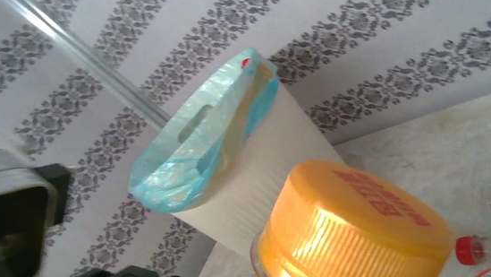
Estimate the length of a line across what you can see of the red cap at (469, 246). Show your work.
Real size ≈ 2.9 cm
Opposite edges: (469, 236), (469, 264)
Apparent size = 264 - 236 = 28 px
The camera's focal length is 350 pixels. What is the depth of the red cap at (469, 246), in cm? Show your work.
Depth = focal length · real size / apparent size = 350 · 2.9 / 28 = 36.2 cm
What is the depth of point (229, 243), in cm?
52.0
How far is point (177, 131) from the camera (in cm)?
63.1
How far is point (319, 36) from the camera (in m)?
0.59
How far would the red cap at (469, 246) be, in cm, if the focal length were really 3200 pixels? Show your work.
Depth = focal length · real size / apparent size = 3200 · 2.9 / 28 = 331.4 cm
